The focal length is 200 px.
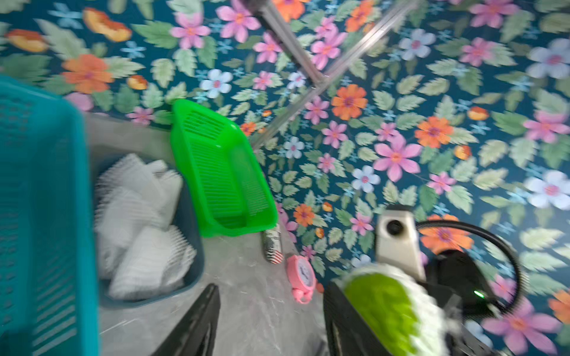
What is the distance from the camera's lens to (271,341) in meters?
0.479

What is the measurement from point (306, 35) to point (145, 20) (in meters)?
0.388

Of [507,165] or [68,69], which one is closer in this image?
[68,69]

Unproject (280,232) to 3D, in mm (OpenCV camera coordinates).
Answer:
(-18, 175, 685)

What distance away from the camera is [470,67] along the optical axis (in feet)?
1.920

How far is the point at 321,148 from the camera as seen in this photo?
2.602 feet

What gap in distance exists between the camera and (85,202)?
9.35 inches

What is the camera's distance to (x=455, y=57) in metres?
0.599

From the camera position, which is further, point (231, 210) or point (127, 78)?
point (231, 210)

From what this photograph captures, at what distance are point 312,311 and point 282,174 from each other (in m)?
0.494

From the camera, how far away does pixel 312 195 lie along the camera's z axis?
2.694 ft

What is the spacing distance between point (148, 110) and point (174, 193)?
24.9 centimetres

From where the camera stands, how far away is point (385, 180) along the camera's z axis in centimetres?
69.6

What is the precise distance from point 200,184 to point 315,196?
1.648 ft

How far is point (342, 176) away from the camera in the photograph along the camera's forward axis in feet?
2.496

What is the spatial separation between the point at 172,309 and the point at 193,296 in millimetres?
47

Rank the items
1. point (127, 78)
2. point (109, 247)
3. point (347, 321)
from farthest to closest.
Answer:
point (127, 78)
point (109, 247)
point (347, 321)

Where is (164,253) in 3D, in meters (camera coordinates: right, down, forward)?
(-0.215, 0.126, 0.344)

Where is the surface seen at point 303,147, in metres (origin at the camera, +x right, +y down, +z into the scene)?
(0.073, -0.117, 0.828)

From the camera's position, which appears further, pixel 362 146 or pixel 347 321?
pixel 362 146

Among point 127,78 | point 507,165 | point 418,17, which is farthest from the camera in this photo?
point 418,17

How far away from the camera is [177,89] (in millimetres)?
499

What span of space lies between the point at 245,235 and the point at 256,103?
424 millimetres
